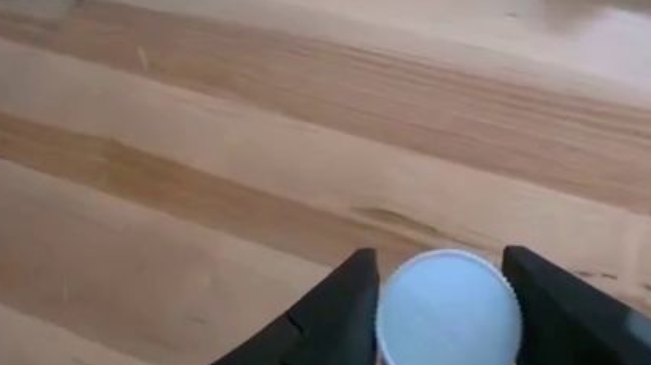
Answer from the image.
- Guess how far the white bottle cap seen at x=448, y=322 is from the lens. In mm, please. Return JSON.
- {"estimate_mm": 87}
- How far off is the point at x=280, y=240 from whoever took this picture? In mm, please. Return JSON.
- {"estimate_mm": 166}
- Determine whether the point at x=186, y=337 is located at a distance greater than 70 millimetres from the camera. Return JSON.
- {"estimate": true}
